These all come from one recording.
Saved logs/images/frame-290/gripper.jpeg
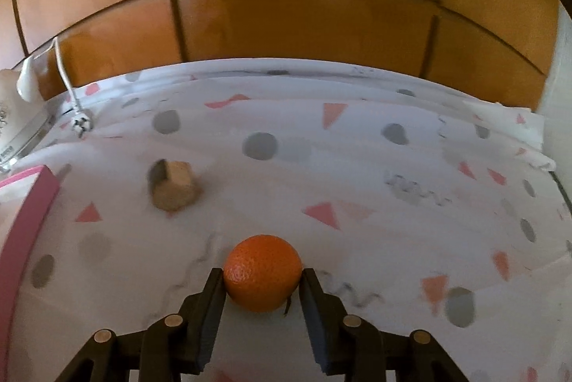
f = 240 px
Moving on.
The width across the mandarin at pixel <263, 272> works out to 1.4 in.
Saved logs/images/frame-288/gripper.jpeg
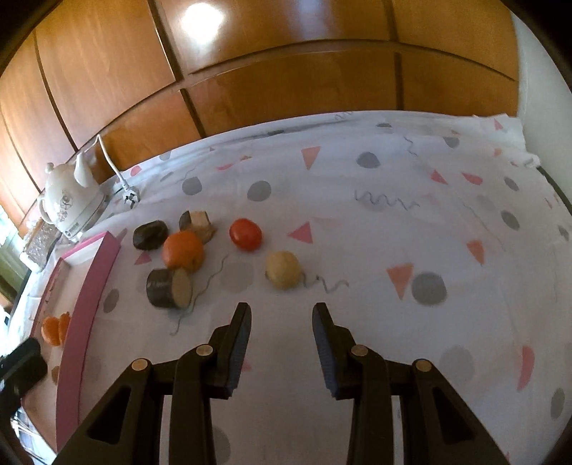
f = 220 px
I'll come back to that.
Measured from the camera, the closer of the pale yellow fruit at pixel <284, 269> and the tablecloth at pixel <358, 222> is the pale yellow fruit.
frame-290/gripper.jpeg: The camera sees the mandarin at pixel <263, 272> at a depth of 3.9 in.
